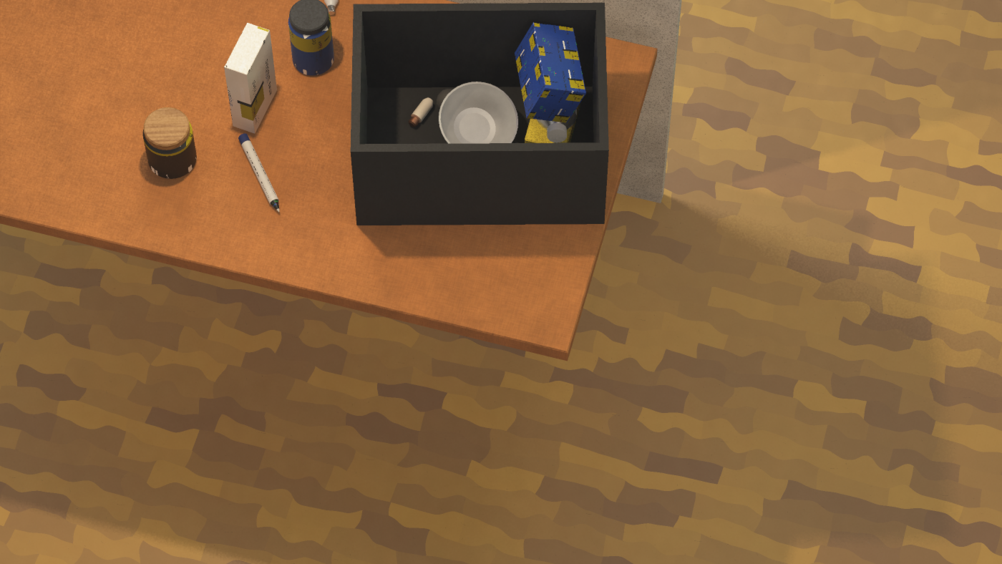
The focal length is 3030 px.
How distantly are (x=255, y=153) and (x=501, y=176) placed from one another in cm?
42.1

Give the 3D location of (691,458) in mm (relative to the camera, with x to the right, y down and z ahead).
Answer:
(328, 303, 5212)

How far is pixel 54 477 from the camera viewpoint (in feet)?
17.043

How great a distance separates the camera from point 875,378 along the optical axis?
17.337ft

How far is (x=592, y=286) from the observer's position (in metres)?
5.371

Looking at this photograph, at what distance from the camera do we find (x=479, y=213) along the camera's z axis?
15.152 feet

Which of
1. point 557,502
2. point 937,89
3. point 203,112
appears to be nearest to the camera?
point 203,112

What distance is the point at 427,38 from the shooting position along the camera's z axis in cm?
463.9

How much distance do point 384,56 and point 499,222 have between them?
316 mm

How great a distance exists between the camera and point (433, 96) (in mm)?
4756

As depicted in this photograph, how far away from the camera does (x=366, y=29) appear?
181.75 inches

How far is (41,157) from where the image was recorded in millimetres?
4705

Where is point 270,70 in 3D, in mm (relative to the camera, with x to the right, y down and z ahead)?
(-356, -328, 4693)

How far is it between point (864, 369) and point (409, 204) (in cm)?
108.0

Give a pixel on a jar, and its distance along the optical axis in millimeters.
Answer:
(310, 37), 4677 millimeters

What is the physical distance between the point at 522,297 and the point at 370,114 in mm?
399

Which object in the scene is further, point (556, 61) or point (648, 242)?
point (648, 242)

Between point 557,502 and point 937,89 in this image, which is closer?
point 557,502
